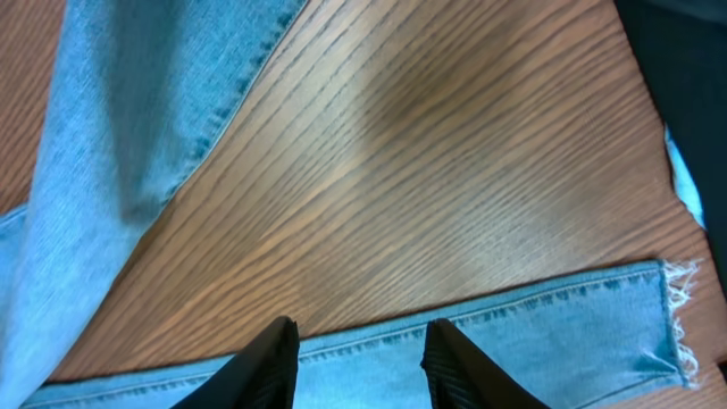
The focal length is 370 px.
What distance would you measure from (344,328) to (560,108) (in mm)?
220

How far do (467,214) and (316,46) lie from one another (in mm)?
145

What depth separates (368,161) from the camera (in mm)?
241

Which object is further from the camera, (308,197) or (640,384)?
(640,384)

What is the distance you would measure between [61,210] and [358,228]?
19.8 cm

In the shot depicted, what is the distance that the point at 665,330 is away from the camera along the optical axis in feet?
0.915

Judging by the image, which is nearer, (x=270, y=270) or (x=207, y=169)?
(x=207, y=169)

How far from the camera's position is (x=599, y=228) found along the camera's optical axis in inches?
9.87

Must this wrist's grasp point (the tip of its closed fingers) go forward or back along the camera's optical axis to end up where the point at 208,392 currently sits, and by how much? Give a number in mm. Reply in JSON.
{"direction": "back", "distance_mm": 37}

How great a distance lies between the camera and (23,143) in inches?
9.80

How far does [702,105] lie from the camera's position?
20.4 centimetres

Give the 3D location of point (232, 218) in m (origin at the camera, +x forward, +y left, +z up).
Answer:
(0.263, 0.091, -0.011)

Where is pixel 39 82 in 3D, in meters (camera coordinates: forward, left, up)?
(0.232, 0.204, 0.077)

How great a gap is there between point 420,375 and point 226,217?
206 mm

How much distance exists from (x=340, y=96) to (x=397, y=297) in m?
0.154

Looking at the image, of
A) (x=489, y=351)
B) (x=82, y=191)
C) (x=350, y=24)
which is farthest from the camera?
(x=489, y=351)

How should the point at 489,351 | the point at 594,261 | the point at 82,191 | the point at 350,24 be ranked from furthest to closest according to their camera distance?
1. the point at 489,351
2. the point at 594,261
3. the point at 82,191
4. the point at 350,24

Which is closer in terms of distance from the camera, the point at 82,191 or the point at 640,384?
the point at 82,191

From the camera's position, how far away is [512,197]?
245 millimetres

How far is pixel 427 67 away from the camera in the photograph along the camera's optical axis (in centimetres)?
21.6

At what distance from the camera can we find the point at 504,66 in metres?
0.214

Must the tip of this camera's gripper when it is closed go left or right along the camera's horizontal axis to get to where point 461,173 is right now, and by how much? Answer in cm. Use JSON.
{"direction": "right", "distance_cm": 6.7}

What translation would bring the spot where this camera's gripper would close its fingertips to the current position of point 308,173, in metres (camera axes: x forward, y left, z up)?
(0.152, 0.034, 0.055)

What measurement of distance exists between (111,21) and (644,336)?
422mm

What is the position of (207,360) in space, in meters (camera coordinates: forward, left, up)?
(0.319, 0.133, -0.137)

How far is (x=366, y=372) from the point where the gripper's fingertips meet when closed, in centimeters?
24.5

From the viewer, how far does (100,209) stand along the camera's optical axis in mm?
246
